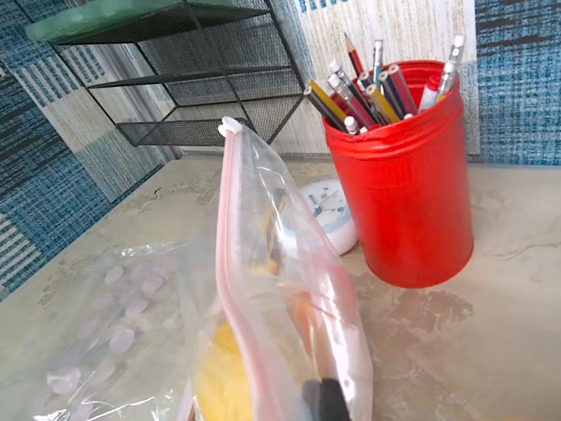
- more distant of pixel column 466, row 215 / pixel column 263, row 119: Pixel column 263, row 119
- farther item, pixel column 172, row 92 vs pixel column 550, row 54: Pixel column 172, row 92
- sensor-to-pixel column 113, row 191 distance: 752 millimetres
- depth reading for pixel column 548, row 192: 322 millimetres
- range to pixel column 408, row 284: 308 millimetres
